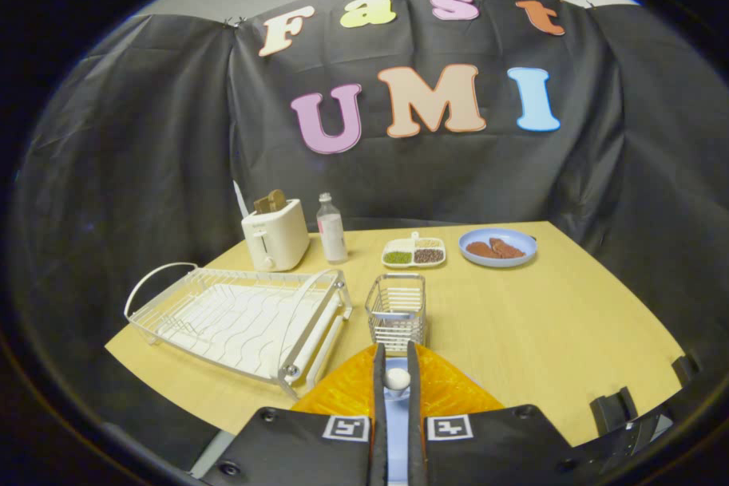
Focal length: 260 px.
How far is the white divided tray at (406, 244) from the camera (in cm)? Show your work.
Physical size: about 15.8 cm
Opposite edges: (383, 251), (445, 248)
Apparent size = sqrt((445 - 383)^2 + (251 - 248)^2) = 62 px
Distance from the camera = focal length * physical size / apparent size = 260 * 15.8 / 62 = 66.3 cm
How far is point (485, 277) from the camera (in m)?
0.524
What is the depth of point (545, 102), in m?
0.677
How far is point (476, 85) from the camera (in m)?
0.714
